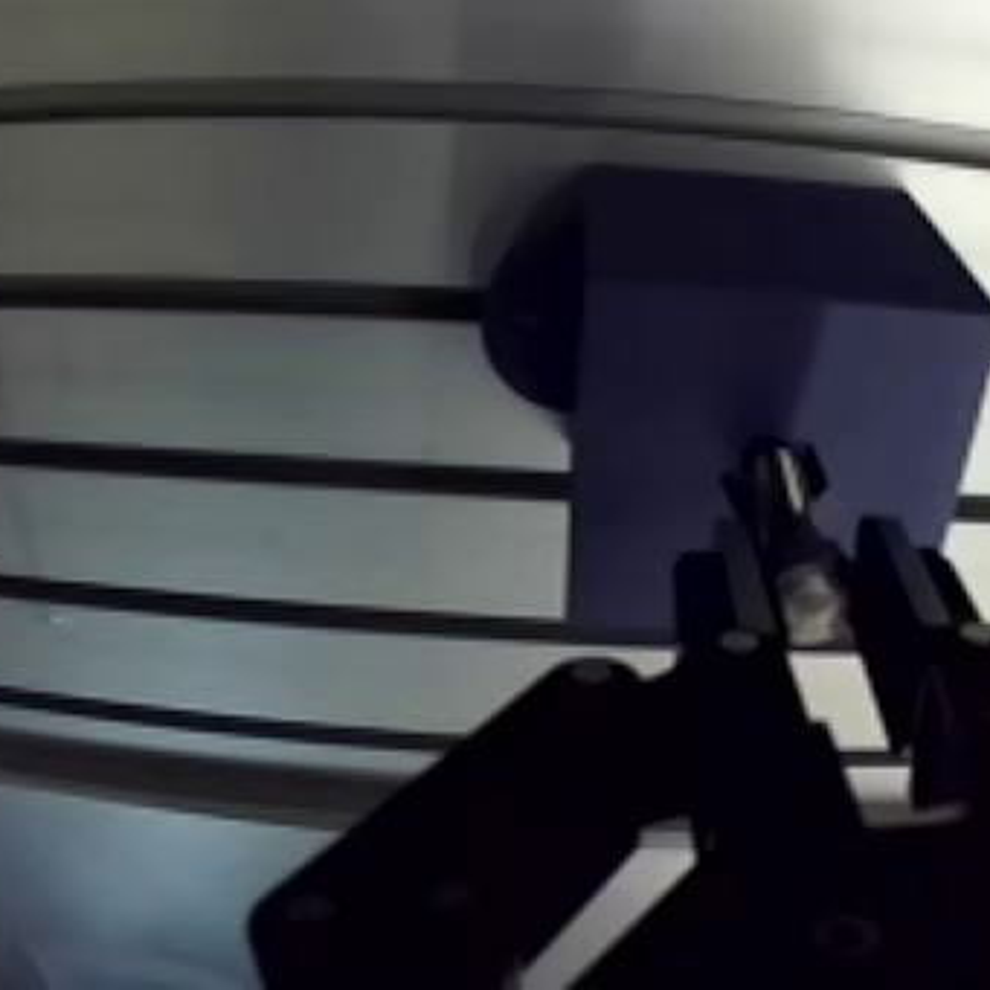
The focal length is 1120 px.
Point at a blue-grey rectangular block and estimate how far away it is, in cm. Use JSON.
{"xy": [791, 317], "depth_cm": 19.0}
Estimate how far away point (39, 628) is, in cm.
31.7
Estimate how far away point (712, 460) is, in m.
0.20
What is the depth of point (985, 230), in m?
0.25
